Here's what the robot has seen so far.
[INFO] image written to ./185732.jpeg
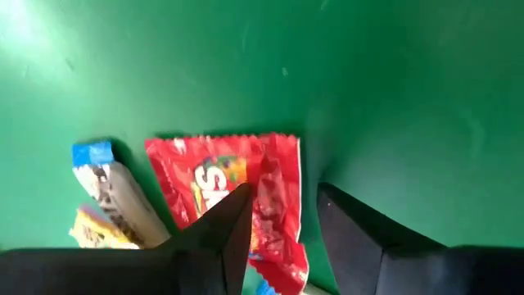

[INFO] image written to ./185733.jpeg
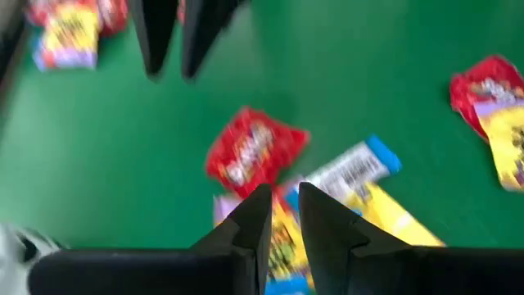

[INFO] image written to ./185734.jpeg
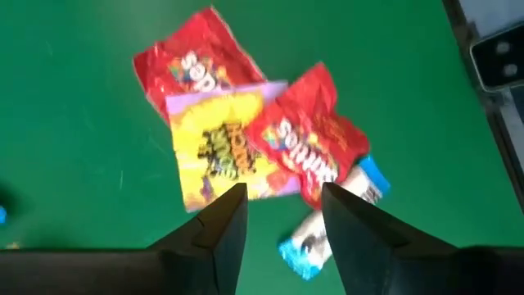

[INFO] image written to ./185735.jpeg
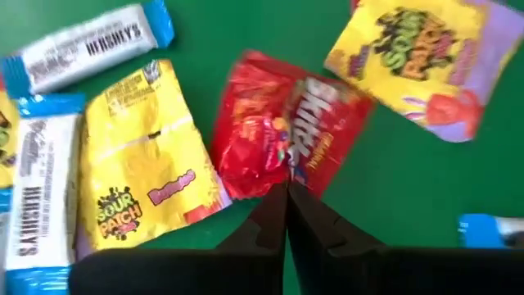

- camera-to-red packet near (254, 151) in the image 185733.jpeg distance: 9.0 inches
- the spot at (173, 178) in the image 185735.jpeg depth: 4.8 inches
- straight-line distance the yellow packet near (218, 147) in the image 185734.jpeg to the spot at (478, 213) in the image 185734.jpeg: 8.7 inches
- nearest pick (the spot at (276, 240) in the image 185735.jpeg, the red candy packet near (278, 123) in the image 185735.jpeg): the spot at (276, 240) in the image 185735.jpeg
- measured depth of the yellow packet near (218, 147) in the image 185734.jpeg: 6.6 inches
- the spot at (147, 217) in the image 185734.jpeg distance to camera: 6.6 inches
